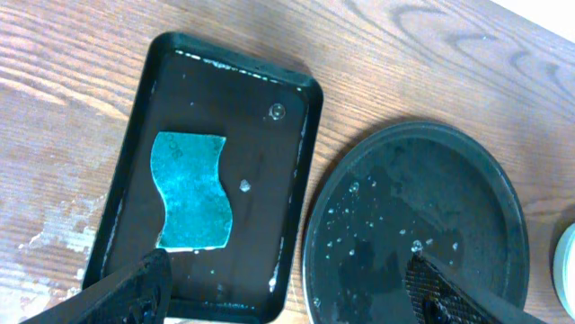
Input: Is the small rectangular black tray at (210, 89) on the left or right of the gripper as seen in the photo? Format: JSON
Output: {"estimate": "left"}
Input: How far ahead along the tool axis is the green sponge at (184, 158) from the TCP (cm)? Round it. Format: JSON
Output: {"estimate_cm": 19}
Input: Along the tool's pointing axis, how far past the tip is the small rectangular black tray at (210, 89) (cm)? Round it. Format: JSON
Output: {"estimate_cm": 26}
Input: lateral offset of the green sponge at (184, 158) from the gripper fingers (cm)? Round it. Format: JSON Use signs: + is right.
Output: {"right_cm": -10}
